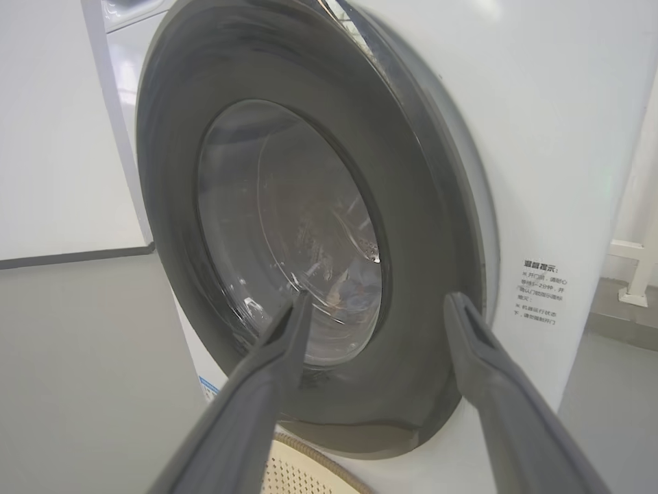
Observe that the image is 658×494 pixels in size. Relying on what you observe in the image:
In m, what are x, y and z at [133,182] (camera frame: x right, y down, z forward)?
(-0.902, -0.299, 1.653)

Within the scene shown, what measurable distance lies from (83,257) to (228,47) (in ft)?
5.776

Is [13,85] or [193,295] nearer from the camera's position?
[193,295]

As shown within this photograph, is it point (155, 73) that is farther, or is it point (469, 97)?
point (155, 73)

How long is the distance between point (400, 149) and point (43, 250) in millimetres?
1977

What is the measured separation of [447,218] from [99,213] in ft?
6.014

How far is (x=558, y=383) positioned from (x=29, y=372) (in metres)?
1.200

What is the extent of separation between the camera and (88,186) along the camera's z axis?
1599 millimetres

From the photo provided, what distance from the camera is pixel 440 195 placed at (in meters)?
0.198

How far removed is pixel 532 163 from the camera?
0.200 metres

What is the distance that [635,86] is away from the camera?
6.14 inches

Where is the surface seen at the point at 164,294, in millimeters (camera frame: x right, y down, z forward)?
(-575, 169, 1252)

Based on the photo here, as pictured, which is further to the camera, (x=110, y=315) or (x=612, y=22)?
(x=110, y=315)

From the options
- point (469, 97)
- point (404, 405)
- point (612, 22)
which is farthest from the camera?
point (404, 405)

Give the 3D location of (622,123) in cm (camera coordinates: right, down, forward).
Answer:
(16.0, -6.8, 16.4)

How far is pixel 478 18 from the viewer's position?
19.1cm

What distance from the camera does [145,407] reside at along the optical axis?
0.774 meters

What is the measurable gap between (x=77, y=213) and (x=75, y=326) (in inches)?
29.09

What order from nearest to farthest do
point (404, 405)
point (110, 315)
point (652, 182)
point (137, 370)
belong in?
1. point (404, 405)
2. point (652, 182)
3. point (137, 370)
4. point (110, 315)

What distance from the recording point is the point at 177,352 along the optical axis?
94.3 cm

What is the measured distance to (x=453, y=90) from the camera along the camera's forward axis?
214mm

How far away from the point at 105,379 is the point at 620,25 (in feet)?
3.595

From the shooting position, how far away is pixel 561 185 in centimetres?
19.3
